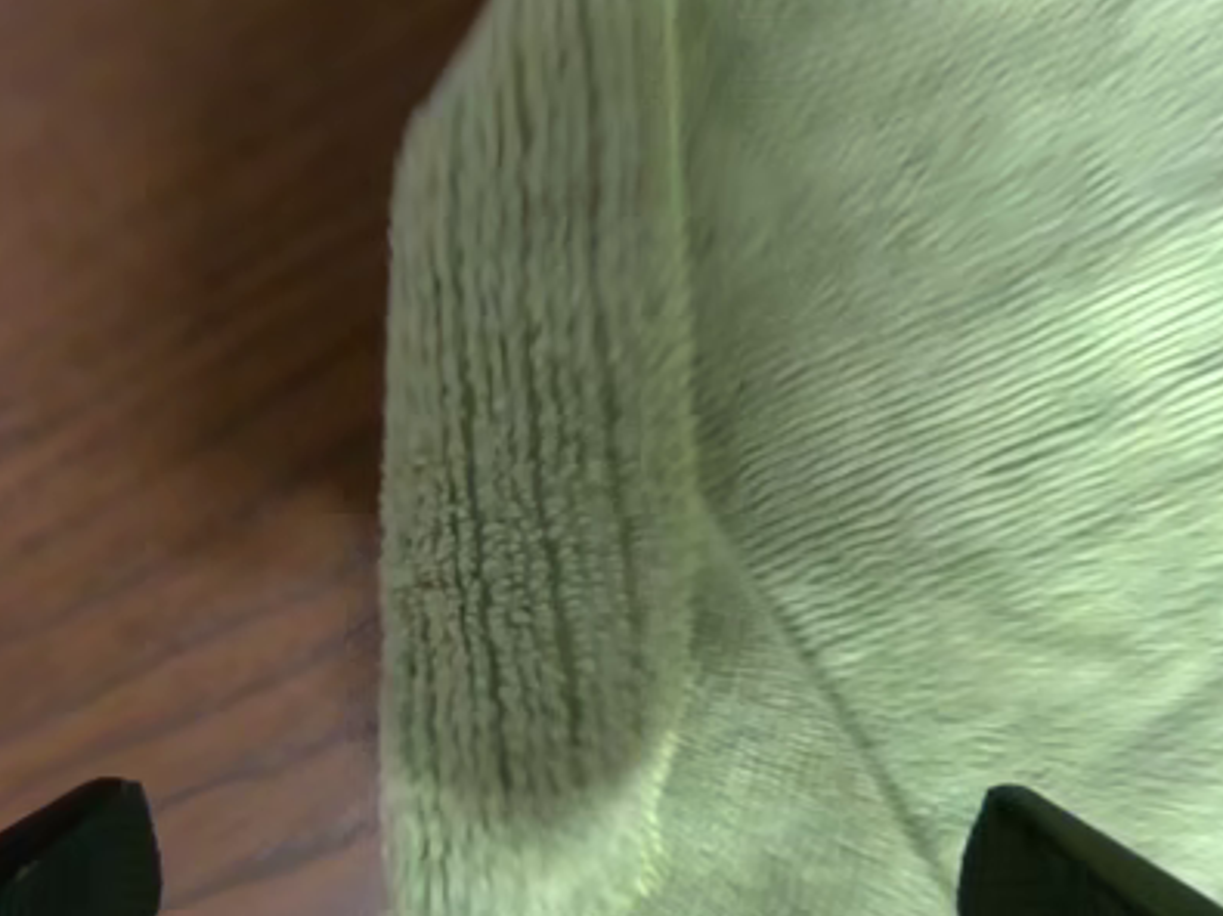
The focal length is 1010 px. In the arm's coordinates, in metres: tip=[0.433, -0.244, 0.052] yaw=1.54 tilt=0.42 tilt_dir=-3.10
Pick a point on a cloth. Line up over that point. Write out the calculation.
Cloth: at (958, 450)
Where the gripper would land: (547, 772)
Gap right in the picture ≈ 0.057 m
Gap up in the picture ≈ 0.037 m
Picture right, in the arm's axes = (cos(yaw), sin(yaw)) = (cos(1.54), sin(1.54)) = (0.031, 1.000)
Picture up, in the arm's axes = (-sin(yaw), cos(yaw)) = (-1.000, 0.031)
Move = gap right * picture right + gap up * picture up = 0.057 * (0.031, 1.000) + 0.037 * (-1.000, 0.031) = (-0.035, 0.058) m
Goal = tip + move = (0.433, -0.244) + (-0.035, 0.058) = (0.398, -0.186) m
Length of the move = sqrt((-0.035)^2 + 0.058^2) = 0.068 m
Lined up to begin with (within 0.02 m)? 0.068 >= 0.02, so no
